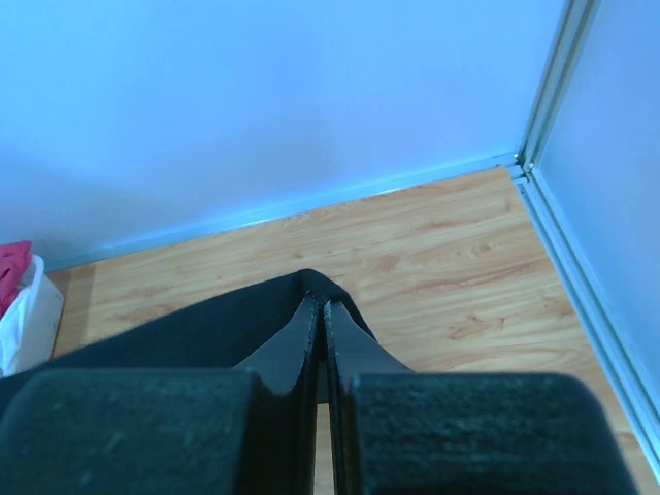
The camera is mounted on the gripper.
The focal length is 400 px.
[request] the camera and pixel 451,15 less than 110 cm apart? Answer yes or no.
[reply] yes
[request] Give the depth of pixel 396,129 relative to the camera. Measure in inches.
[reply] 25.4 in
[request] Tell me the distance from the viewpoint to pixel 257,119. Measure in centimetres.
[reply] 59.2 cm
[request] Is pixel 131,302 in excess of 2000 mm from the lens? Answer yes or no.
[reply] no
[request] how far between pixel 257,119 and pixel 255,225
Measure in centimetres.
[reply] 23.0 cm
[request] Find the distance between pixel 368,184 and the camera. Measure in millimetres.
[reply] 749 mm
